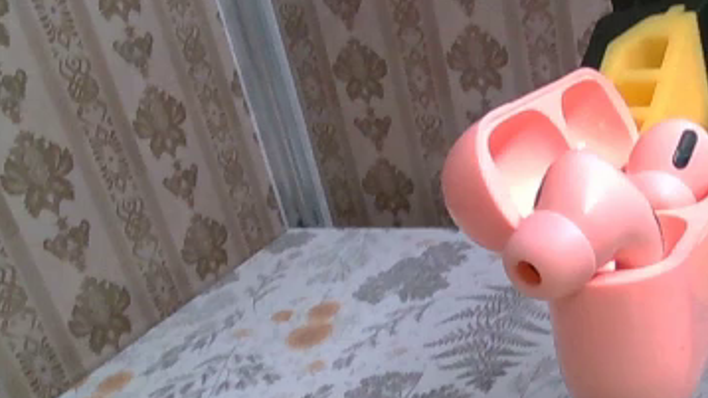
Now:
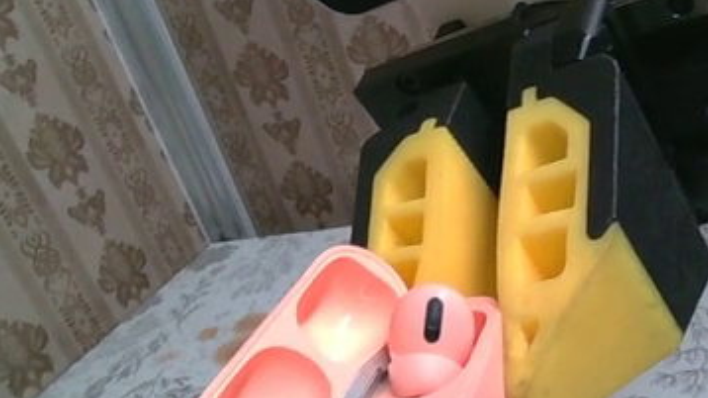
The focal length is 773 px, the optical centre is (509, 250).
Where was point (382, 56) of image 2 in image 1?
[480, 63]
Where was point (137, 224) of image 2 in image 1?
[223, 201]
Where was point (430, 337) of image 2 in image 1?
moved
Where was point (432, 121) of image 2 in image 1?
moved
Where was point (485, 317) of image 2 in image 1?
moved
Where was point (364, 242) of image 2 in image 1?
moved
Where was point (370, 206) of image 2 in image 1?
moved
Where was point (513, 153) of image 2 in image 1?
moved
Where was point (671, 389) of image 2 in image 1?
out of view
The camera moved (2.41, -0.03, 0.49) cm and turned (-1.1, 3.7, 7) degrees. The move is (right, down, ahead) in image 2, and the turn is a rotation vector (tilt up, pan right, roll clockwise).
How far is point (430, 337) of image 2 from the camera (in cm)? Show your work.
In image 1: it moved, so can't triangulate
Estimated depth ≈ 13.2 cm
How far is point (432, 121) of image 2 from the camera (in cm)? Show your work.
In image 1: it moved, so can't triangulate
Estimated depth ≈ 17.3 cm
